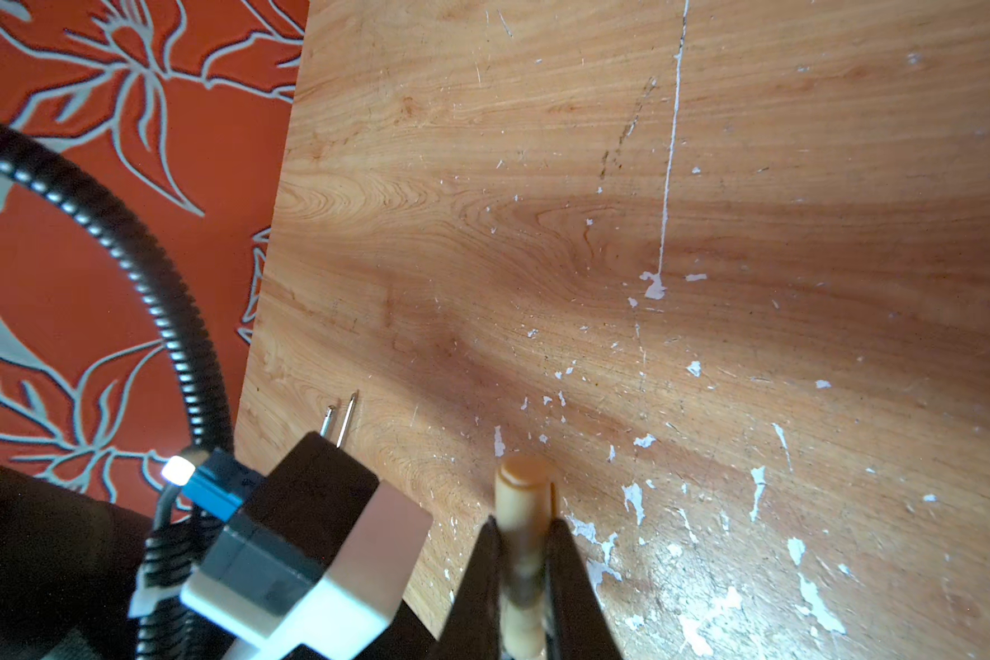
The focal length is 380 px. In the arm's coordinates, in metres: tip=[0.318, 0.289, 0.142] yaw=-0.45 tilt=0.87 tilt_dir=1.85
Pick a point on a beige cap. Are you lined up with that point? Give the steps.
Beige cap: at (522, 482)
Where the gripper would land, going straight down: (672, 459)
Gap right in the image ≈ 0.010 m, ignoring height (the point only appears left of the landing spot because of the viewpoint)
Gap up in the image ≈ 0.017 m, ignoring height (the point only appears below the landing spot because of the viewpoint)
Image right, in the arm's axes = (cos(yaw), sin(yaw)) = (cos(-0.45), sin(-0.45)) = (0.900, -0.435)
Image up, in the arm's axes = (-sin(yaw), cos(yaw)) = (0.435, 0.900)
Move = gap right × image right + gap up × image up = 0.010 × (0.900, -0.435) + 0.017 × (0.435, 0.900) = (0.016, 0.011) m
New position = tip + move = (0.318, 0.289) + (0.016, 0.011) = (0.334, 0.300) m
Length of the move = √(0.016² + 0.011²) = 0.019 m
Lined up (within 0.02 m)? 0.019 < 0.02, so yes
